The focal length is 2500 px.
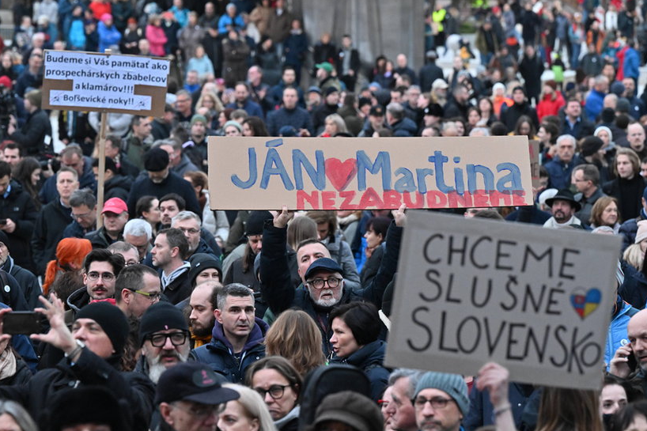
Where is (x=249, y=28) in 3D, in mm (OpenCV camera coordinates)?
(-1514, -3821, 51094)

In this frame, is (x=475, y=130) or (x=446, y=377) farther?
(x=475, y=130)

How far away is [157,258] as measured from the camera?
55.5ft

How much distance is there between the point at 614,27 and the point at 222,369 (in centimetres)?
5482

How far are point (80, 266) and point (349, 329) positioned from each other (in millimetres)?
4675

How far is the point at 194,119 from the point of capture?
95.6 feet

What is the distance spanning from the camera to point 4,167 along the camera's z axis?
2192 centimetres

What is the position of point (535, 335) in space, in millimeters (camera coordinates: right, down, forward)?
(778, 442, 9185)

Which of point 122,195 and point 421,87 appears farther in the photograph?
point 421,87

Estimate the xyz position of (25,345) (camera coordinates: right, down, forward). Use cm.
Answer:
(-165, 72, 1381)

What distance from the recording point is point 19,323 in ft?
33.4

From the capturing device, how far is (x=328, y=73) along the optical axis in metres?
42.3

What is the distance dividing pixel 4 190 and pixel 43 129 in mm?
9453

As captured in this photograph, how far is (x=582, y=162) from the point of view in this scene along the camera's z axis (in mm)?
26520

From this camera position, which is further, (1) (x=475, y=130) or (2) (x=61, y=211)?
(1) (x=475, y=130)

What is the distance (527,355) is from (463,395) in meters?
1.09

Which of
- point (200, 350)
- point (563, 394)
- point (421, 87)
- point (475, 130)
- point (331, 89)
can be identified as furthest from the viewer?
point (421, 87)

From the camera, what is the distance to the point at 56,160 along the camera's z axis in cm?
2696

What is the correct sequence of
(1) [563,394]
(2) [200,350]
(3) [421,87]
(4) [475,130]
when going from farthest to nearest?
(3) [421,87], (4) [475,130], (2) [200,350], (1) [563,394]

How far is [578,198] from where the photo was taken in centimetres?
2265

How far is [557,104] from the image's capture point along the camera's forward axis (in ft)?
128

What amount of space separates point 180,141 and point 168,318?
1505cm

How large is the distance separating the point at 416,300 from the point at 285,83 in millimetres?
31666
